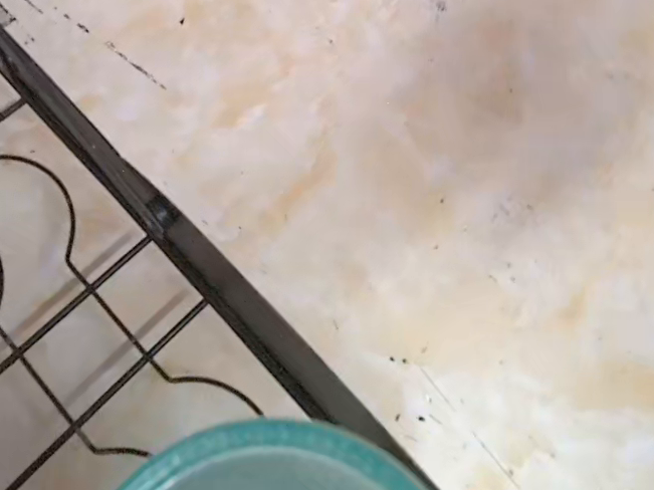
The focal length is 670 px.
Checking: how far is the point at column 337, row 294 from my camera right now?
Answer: 0.299 metres
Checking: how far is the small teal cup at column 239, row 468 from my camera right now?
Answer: 0.093 metres
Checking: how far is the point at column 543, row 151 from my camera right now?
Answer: 0.335 metres
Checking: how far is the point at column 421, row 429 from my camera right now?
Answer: 0.279 metres
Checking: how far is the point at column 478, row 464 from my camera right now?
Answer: 0.276 metres
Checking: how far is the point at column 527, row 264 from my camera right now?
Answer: 0.311 metres
